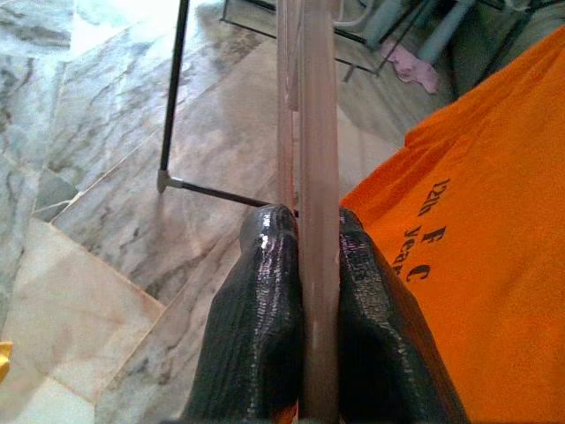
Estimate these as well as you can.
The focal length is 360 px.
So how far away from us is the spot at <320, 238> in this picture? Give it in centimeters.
6.5 centimeters

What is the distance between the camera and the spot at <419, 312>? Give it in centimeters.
6.1 centimeters

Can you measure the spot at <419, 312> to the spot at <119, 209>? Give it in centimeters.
85.8 centimeters

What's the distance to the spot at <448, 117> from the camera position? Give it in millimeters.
356 millimeters

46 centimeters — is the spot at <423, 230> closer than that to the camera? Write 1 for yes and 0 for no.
1

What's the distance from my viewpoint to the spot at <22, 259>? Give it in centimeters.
72.3 centimeters

